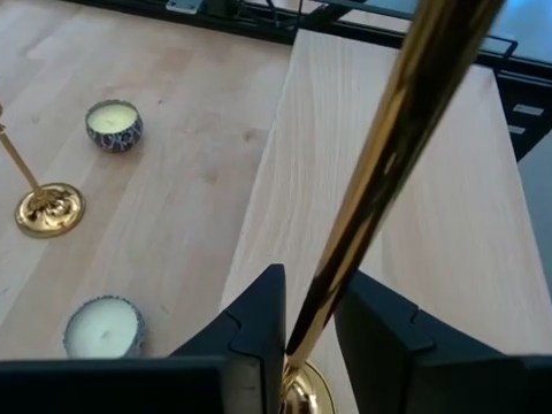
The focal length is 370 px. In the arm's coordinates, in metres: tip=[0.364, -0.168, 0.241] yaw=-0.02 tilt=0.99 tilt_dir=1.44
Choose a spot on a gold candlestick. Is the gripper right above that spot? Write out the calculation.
Gold candlestick: pixel (383, 173)
Where the gripper would land: (235, 407)
Gap right in the picture ≈ -0.004 m
Gap up in the picture ≈ -0.012 m, ignoring height (the point only appears above the landing spot because of the viewpoint)
Picture right, in the arm's axes = (cos(yaw), sin(yaw)) = (cos(-0.02), sin(-0.02)) = (1.000, -0.020)
Picture up, in the arm's axes = (-sin(yaw), cos(yaw)) = (0.020, 1.000)
Move = gap right * picture right + gap up * picture up = -0.004 * (1.000, -0.020) + (-0.012) * (0.020, 1.000) = (-0.004, -0.012) m
Target = tip + move = (0.364, -0.168) + (-0.004, -0.012) = (0.360, -0.180) m
Distance to move = sqrt((-0.004)^2 + (-0.012)^2) = 0.013 m
Lined up (within 0.02 m)? 0.013 < 0.02, so yes
